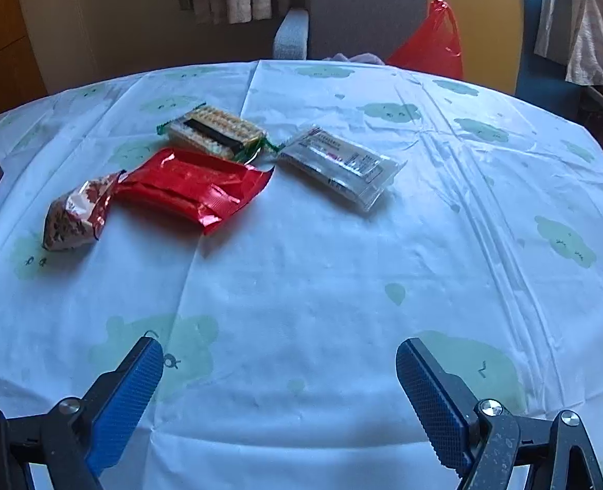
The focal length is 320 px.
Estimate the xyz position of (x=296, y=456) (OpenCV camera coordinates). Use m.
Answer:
(-0.001, 0.082, 0.103)

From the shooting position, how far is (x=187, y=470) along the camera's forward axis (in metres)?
0.096

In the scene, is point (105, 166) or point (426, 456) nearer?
point (426, 456)

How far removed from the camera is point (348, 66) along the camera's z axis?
0.372 meters

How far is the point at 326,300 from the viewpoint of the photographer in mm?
153

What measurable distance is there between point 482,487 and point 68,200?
0.230 metres

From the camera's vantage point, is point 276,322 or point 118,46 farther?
point 118,46

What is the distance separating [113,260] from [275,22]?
125.3 cm

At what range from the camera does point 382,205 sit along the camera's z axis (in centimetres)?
20.0

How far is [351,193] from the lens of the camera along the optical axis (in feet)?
0.643

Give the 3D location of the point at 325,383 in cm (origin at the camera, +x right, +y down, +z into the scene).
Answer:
(1.1, 5.9, 12.5)

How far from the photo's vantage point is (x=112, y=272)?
0.160 meters

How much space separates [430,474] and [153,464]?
0.374 feet

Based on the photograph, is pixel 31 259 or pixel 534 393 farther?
pixel 31 259

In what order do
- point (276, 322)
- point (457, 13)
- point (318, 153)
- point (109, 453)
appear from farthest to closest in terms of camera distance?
point (457, 13), point (318, 153), point (276, 322), point (109, 453)

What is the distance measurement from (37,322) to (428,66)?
0.723m

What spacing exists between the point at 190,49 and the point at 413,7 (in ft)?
3.053

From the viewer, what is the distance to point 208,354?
132mm

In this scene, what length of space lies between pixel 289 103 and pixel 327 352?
24.8 centimetres

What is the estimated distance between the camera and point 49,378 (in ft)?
0.366

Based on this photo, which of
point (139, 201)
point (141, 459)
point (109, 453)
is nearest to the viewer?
point (109, 453)

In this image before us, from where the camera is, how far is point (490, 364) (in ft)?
0.419

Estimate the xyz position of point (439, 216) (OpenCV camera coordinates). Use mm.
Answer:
(92, -19, 195)
